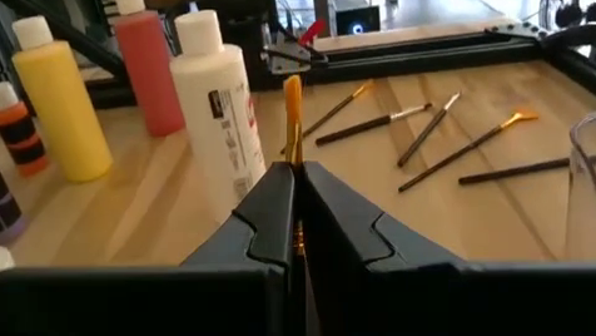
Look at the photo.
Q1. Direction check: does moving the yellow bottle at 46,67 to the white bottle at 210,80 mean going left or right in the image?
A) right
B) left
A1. A) right

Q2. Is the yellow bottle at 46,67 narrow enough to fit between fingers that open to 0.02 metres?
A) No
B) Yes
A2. A) No

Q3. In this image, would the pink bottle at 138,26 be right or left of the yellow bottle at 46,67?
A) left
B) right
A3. B) right

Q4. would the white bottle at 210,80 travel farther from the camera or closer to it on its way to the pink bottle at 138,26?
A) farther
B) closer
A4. A) farther

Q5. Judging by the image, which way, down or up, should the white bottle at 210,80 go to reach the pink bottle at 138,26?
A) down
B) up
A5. B) up

